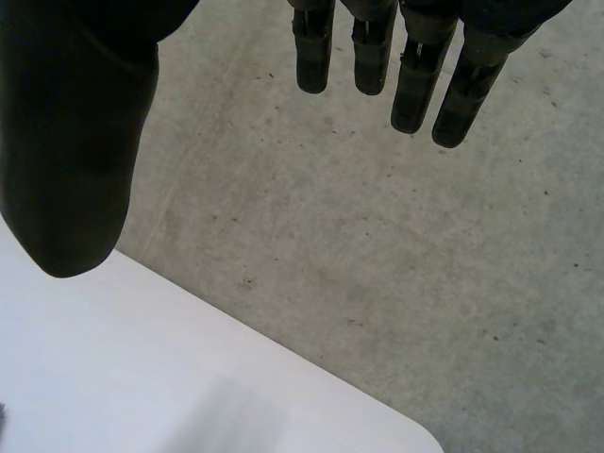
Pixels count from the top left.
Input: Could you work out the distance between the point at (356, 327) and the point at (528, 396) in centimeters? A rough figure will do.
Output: 32 centimetres
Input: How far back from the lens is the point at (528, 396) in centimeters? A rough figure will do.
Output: 65 centimetres
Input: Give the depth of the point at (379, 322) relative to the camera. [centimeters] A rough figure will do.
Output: 67 centimetres
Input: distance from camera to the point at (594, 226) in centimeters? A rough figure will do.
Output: 60 centimetres
